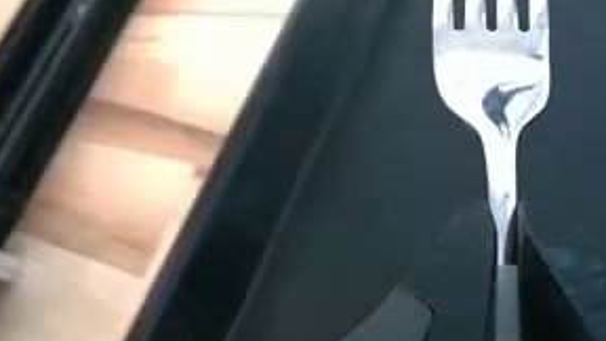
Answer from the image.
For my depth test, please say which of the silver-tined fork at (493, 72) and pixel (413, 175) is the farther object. Pixel (413, 175), I'd say.
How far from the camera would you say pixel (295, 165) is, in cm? It's about 23.7 cm away.
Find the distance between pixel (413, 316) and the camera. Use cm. It's about 6.8 cm away.
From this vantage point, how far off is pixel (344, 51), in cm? I'd estimate 24.4 cm.
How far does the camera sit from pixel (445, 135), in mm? It's about 207 mm away.
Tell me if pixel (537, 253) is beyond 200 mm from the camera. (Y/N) N
